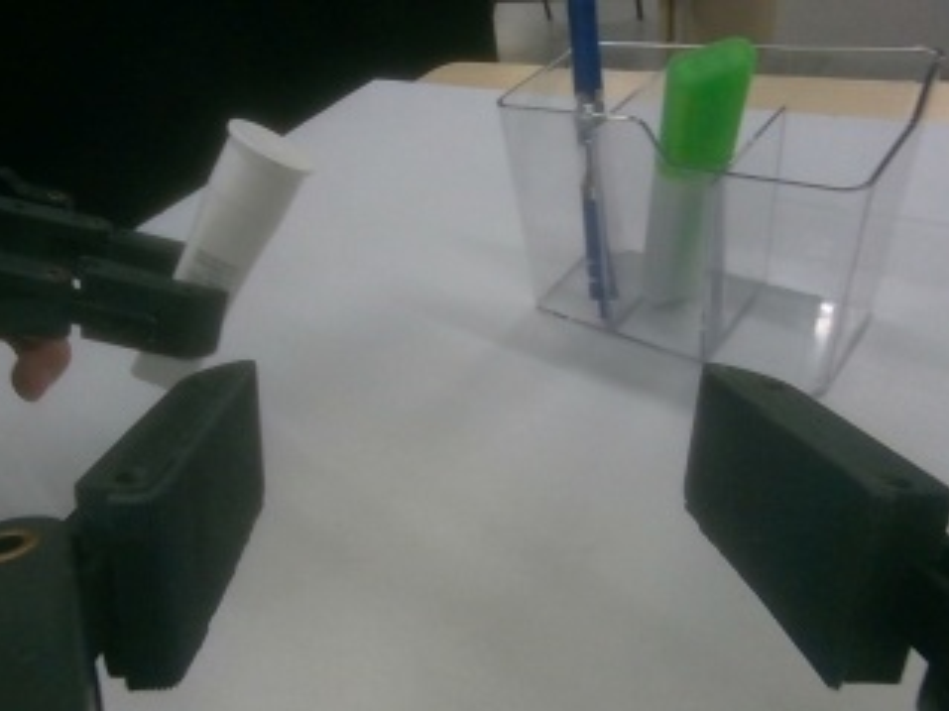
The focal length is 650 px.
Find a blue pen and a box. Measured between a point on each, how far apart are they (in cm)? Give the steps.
Blue pen: at (584, 43), depth ≈ 25.9 cm
Box: at (780, 221), depth ≈ 19.6 cm
Gap in the image plane ≈ 9.5 cm
Depth gap = 25.9 − 19.6 = 6.3 cm
Straight-line distance = √(gap in the image plane² + depth gap²) = √(9.5² + 6.3²) = 11.4 cm
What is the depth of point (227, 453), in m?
0.082
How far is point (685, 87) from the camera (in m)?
0.188
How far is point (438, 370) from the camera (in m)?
0.297
